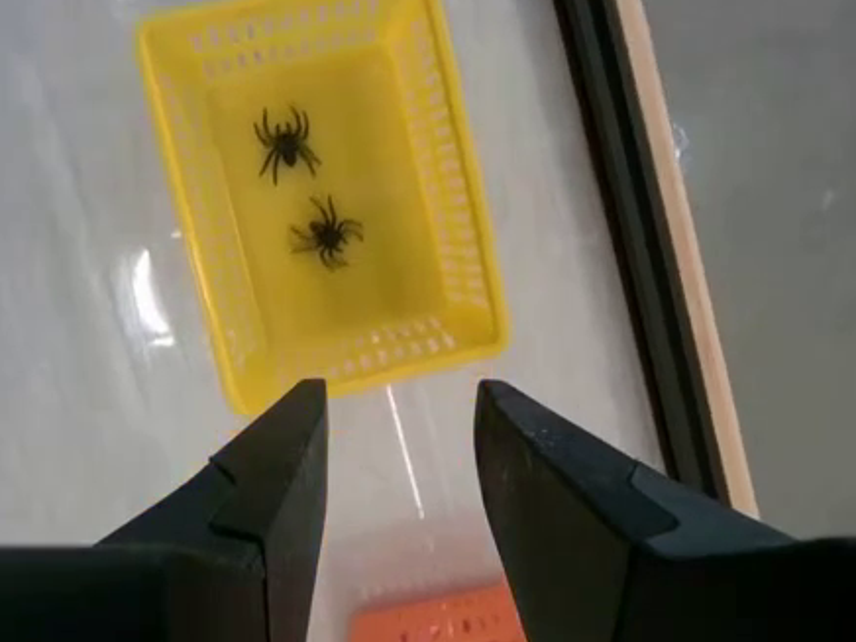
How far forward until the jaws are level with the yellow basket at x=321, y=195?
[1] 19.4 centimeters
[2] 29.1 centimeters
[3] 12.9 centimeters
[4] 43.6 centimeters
1
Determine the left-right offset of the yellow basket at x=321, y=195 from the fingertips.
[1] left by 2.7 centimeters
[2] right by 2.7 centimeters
1
